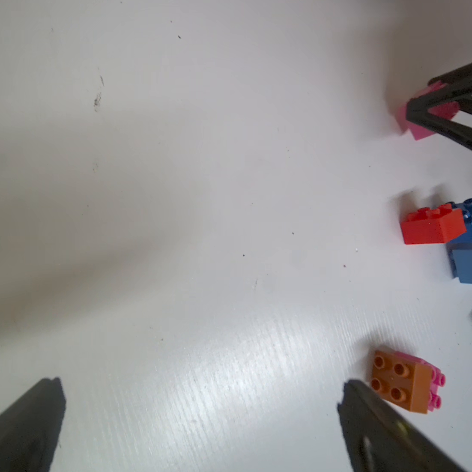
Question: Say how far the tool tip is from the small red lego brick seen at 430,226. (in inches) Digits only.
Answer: 9.4

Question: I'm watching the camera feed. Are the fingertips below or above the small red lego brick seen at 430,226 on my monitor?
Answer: below

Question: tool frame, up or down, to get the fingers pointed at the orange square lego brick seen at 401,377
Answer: down

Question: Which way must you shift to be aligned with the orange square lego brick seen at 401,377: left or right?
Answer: right

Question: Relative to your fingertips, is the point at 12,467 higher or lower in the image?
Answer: lower

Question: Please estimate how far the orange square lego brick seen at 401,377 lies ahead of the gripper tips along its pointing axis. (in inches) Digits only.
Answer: 3.3

